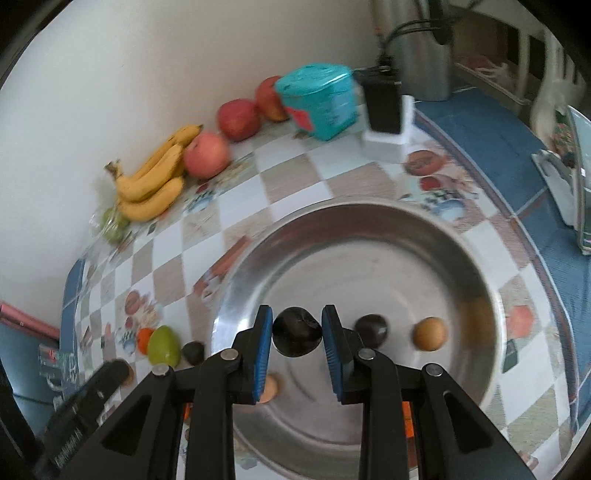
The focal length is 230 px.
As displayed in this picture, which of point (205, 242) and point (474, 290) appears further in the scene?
point (205, 242)

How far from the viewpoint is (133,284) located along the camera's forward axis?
297 millimetres

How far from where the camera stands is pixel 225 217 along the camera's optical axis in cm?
27.1

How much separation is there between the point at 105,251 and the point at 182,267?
13.34 inches

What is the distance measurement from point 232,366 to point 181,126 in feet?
1.47

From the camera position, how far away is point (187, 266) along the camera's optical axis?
0.859ft

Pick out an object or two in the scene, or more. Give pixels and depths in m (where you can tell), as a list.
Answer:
- phone stand (569, 188)
- brown fruit (429, 334): 0.130 m
- teal box (320, 105): 0.220 m
- steel kettle (425, 63)
- dark plum (193, 352): 0.194 m
- steel bowl (369, 236): 0.190 m

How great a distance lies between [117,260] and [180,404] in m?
0.42

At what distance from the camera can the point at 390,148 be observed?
207 millimetres

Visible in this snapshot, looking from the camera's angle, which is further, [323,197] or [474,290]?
[323,197]

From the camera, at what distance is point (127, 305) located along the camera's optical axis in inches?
11.38

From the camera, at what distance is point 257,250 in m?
0.20

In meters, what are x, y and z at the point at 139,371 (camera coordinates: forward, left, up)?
(0.231, 0.218, -0.165)

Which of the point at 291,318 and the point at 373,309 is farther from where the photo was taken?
the point at 373,309

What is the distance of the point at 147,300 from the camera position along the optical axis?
272 millimetres

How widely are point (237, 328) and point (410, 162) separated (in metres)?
0.25

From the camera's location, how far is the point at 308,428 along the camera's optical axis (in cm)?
14.7

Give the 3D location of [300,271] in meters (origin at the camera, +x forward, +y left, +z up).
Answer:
(0.206, -0.006, -0.016)
